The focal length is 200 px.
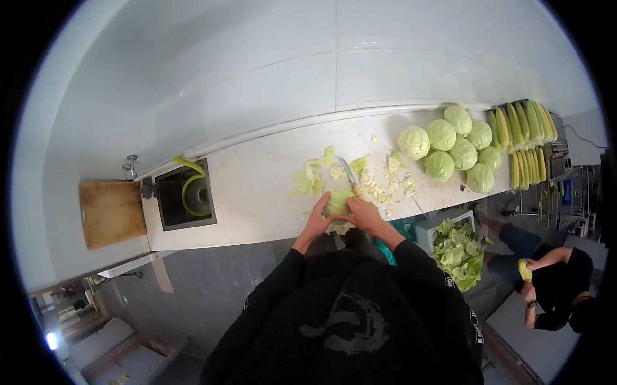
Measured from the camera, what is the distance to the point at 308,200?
762mm

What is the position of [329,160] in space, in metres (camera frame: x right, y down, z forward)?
(0.067, -0.141, 0.740)

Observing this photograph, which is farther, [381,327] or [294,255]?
[294,255]

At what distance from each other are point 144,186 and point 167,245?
35.6 centimetres

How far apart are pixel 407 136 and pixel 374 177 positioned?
0.659ft

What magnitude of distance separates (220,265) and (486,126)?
6.865 ft

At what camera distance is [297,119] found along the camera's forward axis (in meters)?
0.72

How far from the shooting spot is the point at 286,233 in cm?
79.0

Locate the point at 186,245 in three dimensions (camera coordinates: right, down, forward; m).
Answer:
(-0.627, 0.235, 0.819)

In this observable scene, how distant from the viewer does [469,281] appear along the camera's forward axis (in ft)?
2.93

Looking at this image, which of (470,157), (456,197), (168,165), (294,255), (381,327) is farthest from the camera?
(168,165)

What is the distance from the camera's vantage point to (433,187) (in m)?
0.70

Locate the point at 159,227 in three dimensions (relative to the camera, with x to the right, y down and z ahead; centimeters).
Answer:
(-82.4, 15.9, 82.1)

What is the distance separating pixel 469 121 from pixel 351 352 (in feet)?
2.86

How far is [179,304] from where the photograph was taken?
5.271 feet

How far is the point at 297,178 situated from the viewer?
76.1 centimetres

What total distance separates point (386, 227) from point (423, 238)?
957mm

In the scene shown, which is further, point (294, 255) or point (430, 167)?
point (430, 167)

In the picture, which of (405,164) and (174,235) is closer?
(405,164)

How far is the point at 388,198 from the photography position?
0.73 metres

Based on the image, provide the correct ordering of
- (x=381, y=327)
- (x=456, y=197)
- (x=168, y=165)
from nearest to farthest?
(x=381, y=327) → (x=456, y=197) → (x=168, y=165)

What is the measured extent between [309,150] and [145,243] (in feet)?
3.46

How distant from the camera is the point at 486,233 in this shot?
1288 mm
